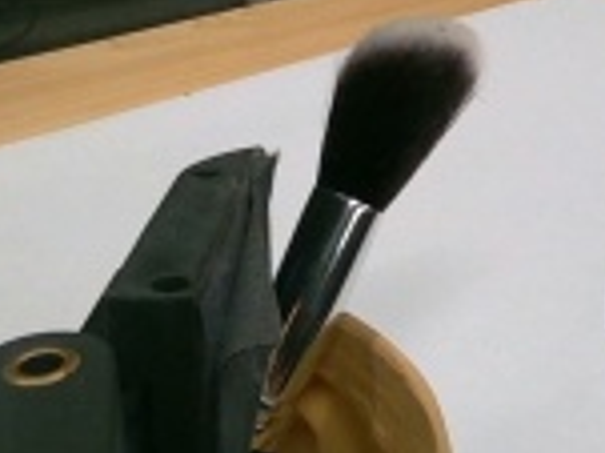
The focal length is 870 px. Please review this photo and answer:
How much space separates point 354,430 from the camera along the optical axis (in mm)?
165

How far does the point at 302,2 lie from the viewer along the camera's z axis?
47.6cm

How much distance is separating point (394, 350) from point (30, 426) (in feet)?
0.315

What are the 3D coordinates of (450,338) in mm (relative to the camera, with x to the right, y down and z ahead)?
(45, 33, 260)

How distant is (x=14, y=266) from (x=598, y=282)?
188 mm

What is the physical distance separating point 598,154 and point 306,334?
218mm

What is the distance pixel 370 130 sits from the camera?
163mm

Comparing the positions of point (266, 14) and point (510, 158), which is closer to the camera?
point (510, 158)

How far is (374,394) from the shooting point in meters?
0.156

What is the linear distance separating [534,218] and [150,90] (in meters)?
0.187

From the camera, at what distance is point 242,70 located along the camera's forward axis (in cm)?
41.0

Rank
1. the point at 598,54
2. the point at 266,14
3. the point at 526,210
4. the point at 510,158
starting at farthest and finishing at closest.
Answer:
1. the point at 266,14
2. the point at 598,54
3. the point at 510,158
4. the point at 526,210

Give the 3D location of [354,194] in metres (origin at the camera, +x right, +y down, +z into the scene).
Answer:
(0.010, -0.006, 0.162)

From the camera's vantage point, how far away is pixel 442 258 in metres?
0.288

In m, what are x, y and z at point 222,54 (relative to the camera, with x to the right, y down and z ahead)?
(-0.038, -0.084, 0.424)

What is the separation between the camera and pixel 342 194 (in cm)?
16.2

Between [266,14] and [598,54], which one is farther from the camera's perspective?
[266,14]

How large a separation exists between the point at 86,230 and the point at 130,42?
0.556ft

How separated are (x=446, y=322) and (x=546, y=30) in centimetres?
21.5

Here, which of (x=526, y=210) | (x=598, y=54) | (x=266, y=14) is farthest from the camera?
(x=266, y=14)

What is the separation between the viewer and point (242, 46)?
1.416 feet

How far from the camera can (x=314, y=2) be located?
475mm

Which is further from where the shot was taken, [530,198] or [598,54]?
[598,54]
